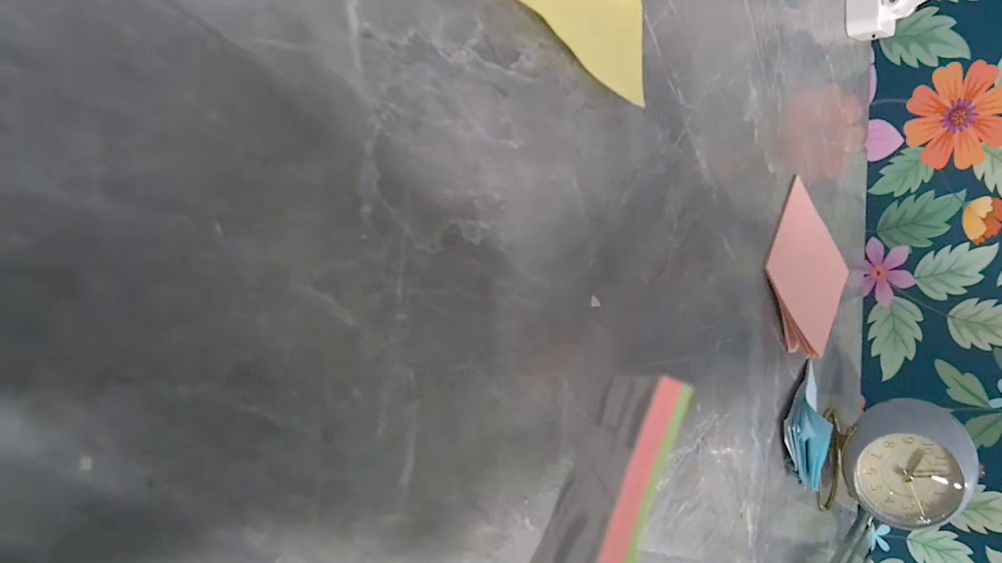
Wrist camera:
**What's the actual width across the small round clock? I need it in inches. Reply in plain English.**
3.4in

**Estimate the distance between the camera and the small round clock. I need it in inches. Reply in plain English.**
It's roughly 18.1in from the lens.

